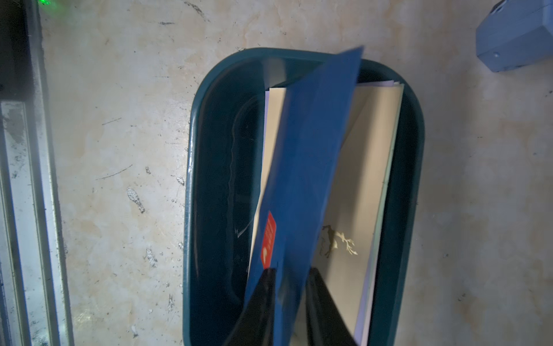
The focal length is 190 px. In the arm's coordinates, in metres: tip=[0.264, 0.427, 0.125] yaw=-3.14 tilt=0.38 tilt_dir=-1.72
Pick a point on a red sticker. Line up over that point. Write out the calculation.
Red sticker: at (269, 239)
Spot straight below the gripper: (284, 279)
Gap right in the image ≈ -0.008 m
Gap up in the image ≈ 0.006 m
Image right, in the arm's axes = (cos(yaw), sin(yaw)) = (cos(-3.14), sin(-3.14)) = (-1.000, -0.002)
Image up, in the arm's axes = (-sin(yaw), cos(yaw)) = (0.002, -1.000)
Move = gap right × image right + gap up × image up = -0.008 × (-1.000, -0.002) + 0.006 × (0.002, -1.000) = (0.008, -0.006) m
New position = tip + move = (0.264, 0.427) + (0.008, -0.006) = (0.272, 0.421) m
Distance to move = √(0.008² + (-0.006)²) = 0.010 m
Already lined up (within 0.02 m)? 0.010 < 0.02, so yes
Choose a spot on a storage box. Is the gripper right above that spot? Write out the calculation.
Storage box: at (208, 210)
Spot straight below the gripper: (284, 279)
Gap right in the image ≈ -0.059 m
Gap up in the image ≈ 0.013 m
Image right, in the arm's axes = (cos(yaw), sin(yaw)) = (cos(-3.14), sin(-3.14)) = (-1.000, -0.002)
Image up, in the arm's axes = (-sin(yaw), cos(yaw)) = (0.002, -1.000)
Move = gap right × image right + gap up × image up = -0.059 × (-1.000, -0.002) + 0.013 × (0.002, -1.000) = (0.059, -0.013) m
New position = tip + move = (0.264, 0.427) + (0.059, -0.013) = (0.323, 0.414) m
Distance to move = √(0.059² + (-0.013)²) = 0.060 m
Lined up (within 0.02 m)? 0.060 ≥ 0.02, so no
